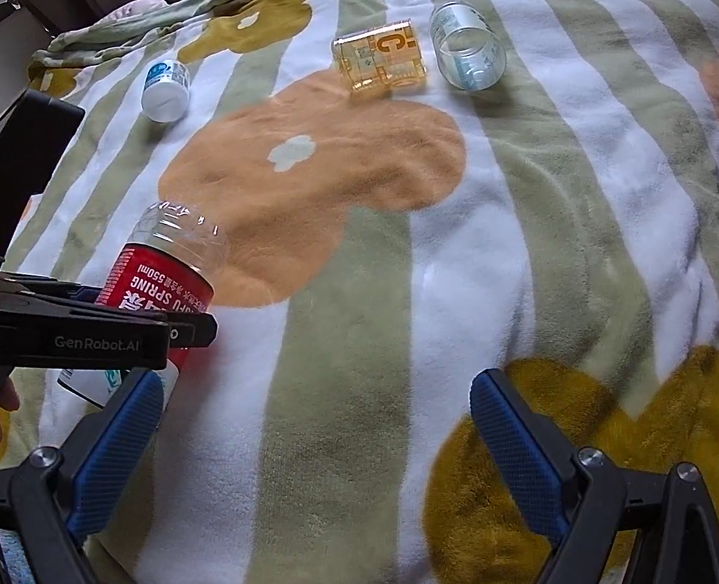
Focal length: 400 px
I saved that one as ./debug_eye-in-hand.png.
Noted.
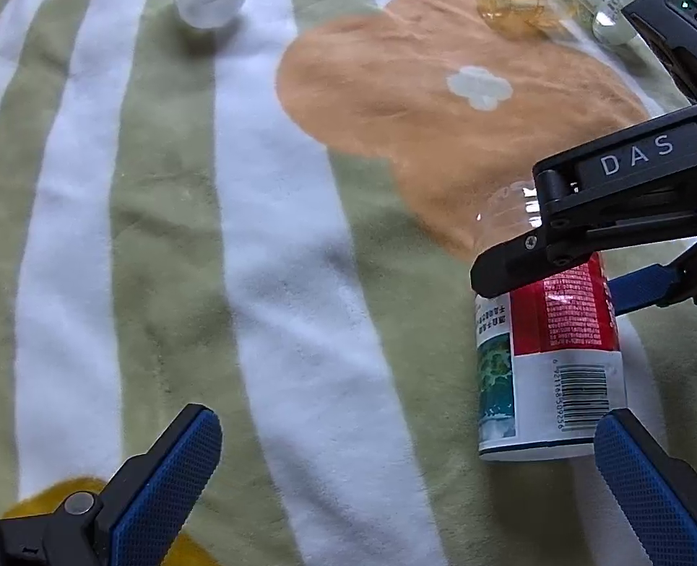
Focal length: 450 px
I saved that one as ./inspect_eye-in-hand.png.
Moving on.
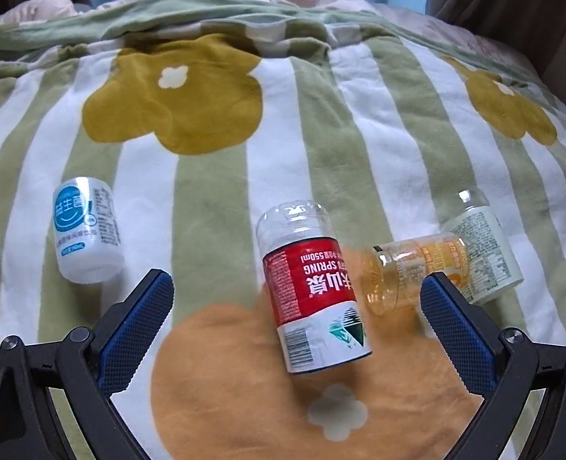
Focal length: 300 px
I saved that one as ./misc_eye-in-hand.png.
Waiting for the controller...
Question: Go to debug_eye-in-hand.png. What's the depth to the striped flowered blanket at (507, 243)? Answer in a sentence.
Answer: Looking through the camera, the striped flowered blanket at (507, 243) is about 219 millimeters away.

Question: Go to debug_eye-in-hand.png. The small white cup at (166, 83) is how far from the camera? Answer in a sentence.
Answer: The distance from the camera to the small white cup at (166, 83) is 400 millimeters.

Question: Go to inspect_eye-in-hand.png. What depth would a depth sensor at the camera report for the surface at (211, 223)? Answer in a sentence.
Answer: The camera is separated from the surface at (211, 223) by 238 millimeters.

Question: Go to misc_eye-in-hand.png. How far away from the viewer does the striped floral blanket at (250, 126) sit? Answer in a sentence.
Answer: The striped floral blanket at (250, 126) is at a depth of 322 millimeters.

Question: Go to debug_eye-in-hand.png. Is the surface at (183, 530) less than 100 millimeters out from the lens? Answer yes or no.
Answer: No.

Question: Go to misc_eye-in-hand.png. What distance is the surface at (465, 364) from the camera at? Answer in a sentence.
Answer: The depth at the surface at (465, 364) is 72 millimeters.

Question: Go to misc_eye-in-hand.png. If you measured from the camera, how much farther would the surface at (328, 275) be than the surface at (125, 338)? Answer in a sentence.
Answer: From the camera, the surface at (328, 275) is more distant than the surface at (125, 338) by 120 millimeters.

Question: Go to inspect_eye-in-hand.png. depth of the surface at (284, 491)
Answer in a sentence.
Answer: The camera's distance to the surface at (284, 491) comes out to 191 millimeters.

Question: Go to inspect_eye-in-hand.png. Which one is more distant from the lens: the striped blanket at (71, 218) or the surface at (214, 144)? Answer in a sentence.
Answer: Of the pair the striped blanket at (71, 218) and the surface at (214, 144), the one farther out is the surface at (214, 144).

